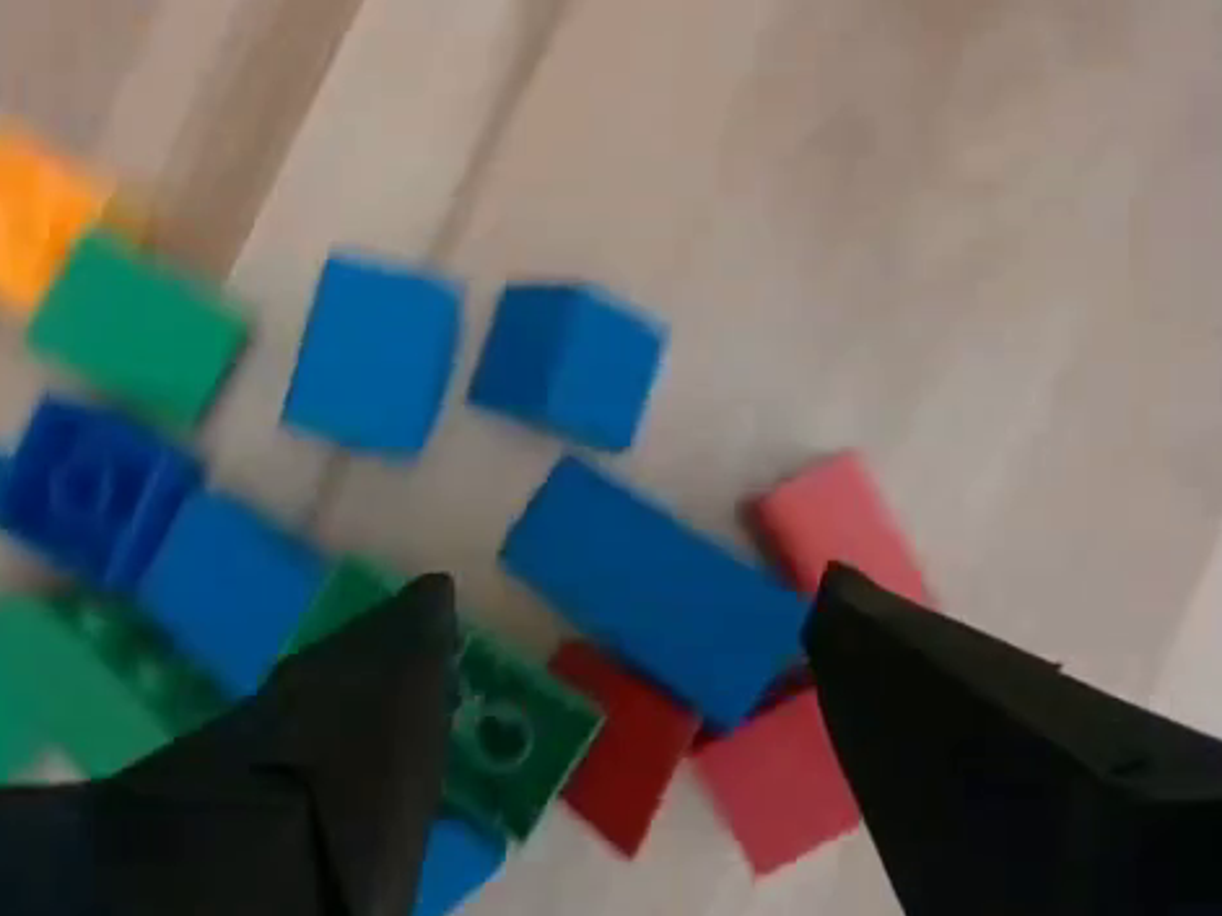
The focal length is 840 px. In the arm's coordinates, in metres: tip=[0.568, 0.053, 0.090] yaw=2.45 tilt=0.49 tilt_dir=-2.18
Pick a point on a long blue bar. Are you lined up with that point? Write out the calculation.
Long blue bar: at (652, 587)
Where the gripper would land: (612, 591)
Offset right in the picture ~ 0.008 m
Offset up in the picture ~ 0.001 m
Picture right, in the arm's axes = (cos(yaw), sin(yaw)) = (cos(2.45), sin(2.45)) = (-0.770, 0.638)
Picture up, in the arm's axes = (-sin(yaw), cos(yaw)) = (-0.638, -0.770)
Move = offset right * picture right + offset up * picture up = 0.008 * (-0.770, 0.638) + 0.001 * (-0.638, -0.770) = (-0.007, 0.004) m
Goal = tip + move = (0.568, 0.053) + (-0.007, 0.004) = (0.561, 0.057) m
Distance to move = sqrt((-0.007)**2 + 0.004**2) = 0.008 m
Lined up (within 0.02 m)? 0.008 < 0.02, so yes
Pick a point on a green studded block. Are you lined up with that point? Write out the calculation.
Green studded block: at (509, 730)
Where the gripper would land: (612, 591)
Offset right in the picture ~ -0.021 m
Offset up in the picture ~ -0.026 m
Picture right, in the arm's axes = (cos(yaw), sin(yaw)) = (cos(2.45), sin(2.45)) = (-0.770, 0.638)
Picture up, in the arm's axes = (-sin(yaw), cos(yaw)) = (-0.638, -0.770)
Move = offset right * picture right + offset up * picture up = -0.021 * (-0.770, 0.638) + (-0.026) * (-0.638, -0.770) = (0.033, 0.007) m
Goal = tip + move = (0.568, 0.053) + (0.033, 0.007) = (0.601, 0.060) m
Distance to move = sqrt(0.033**2 + 0.007**2) = 0.034 m
Lined up (within 0.02 m)? 0.034 >= 0.02, so no
